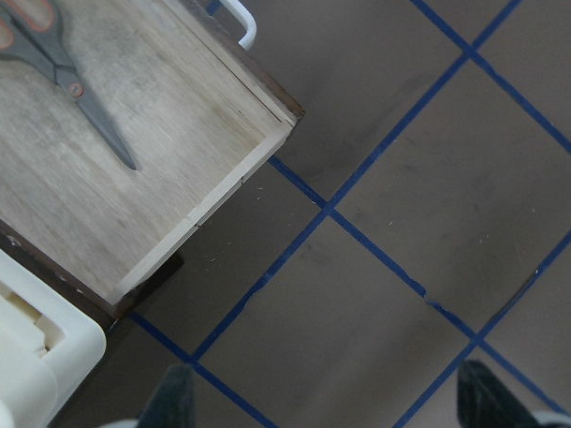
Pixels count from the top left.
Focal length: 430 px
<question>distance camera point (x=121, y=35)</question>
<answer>About 14.7 inches</answer>
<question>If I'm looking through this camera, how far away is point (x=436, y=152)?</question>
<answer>About 19.3 inches</answer>
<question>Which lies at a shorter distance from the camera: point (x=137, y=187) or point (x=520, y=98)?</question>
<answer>Point (x=137, y=187)</answer>
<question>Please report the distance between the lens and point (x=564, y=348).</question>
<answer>About 20.2 inches</answer>
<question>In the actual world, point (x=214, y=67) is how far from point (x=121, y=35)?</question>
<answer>About 3.6 inches</answer>
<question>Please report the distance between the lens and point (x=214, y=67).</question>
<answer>About 14.1 inches</answer>
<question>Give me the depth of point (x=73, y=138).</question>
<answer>About 14.4 inches</answer>
